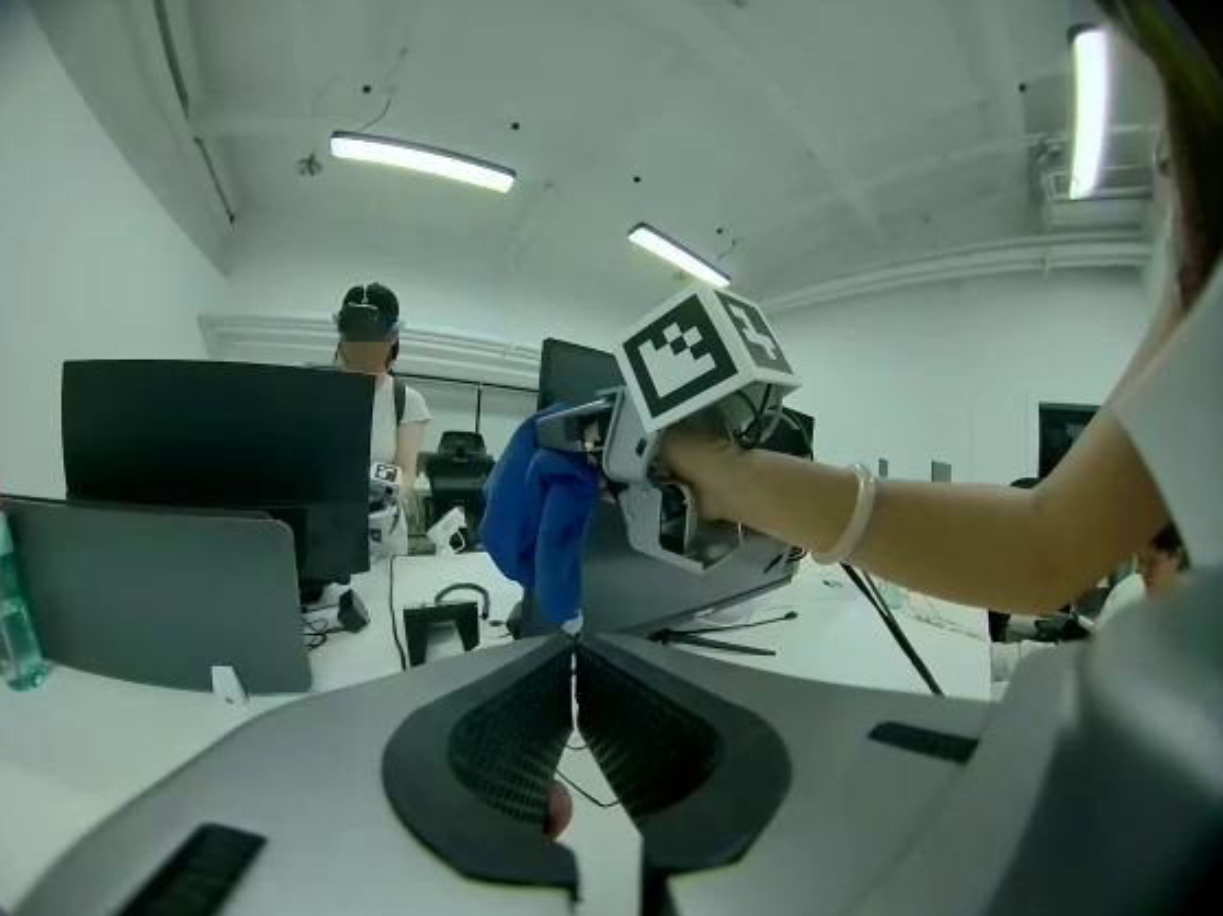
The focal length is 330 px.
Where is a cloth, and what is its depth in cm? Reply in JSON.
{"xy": [538, 511], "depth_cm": 27.3}
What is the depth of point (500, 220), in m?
2.61
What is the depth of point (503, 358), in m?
3.18
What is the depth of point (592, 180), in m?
2.23
